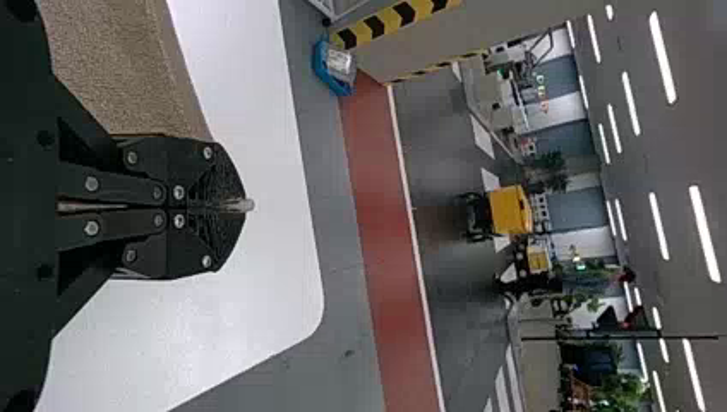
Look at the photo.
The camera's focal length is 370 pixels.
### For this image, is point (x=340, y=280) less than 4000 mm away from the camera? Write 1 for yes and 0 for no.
1

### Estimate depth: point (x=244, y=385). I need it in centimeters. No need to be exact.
about 126 cm

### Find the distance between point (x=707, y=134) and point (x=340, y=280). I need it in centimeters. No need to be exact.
about 469 cm

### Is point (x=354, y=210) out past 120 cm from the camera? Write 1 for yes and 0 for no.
1

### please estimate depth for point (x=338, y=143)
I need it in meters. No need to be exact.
about 2.14 m

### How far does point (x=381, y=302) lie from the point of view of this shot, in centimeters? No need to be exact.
about 227 cm

